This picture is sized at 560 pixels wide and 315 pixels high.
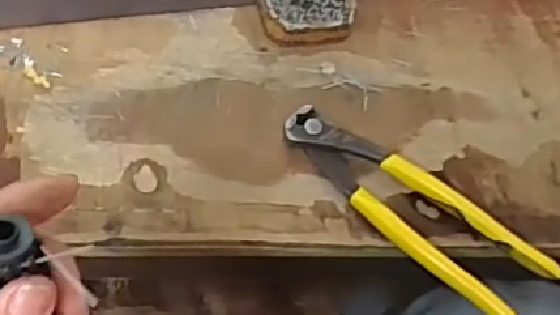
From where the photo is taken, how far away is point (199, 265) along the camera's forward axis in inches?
44.41

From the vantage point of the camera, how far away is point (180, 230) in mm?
417

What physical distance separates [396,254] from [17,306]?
25.1cm

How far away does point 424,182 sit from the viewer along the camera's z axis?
1.439 ft

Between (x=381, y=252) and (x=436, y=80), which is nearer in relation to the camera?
(x=381, y=252)

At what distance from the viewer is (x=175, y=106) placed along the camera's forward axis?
458mm

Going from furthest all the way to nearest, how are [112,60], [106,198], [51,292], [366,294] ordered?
[366,294] > [112,60] > [106,198] > [51,292]

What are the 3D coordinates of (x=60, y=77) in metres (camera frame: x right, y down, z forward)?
(-0.139, -0.051, 0.453)

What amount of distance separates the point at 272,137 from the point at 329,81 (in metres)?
0.059

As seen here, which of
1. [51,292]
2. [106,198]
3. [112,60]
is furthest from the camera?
[112,60]

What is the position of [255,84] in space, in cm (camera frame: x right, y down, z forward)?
(-1.7, -4.7, 47.3)

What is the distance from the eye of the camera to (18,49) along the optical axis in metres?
0.457

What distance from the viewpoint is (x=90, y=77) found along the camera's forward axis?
457 millimetres

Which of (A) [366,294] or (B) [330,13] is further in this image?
(A) [366,294]

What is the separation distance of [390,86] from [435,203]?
85 millimetres

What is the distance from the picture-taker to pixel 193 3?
1.624ft

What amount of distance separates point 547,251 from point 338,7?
0.196 meters

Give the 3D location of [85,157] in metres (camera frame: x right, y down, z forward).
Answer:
(-0.116, 0.000, 0.430)

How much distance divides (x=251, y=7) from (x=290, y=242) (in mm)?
171

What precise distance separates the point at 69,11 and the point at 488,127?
27.8 centimetres

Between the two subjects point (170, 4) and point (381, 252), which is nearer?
point (381, 252)

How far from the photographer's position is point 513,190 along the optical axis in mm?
459

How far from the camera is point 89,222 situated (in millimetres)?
409
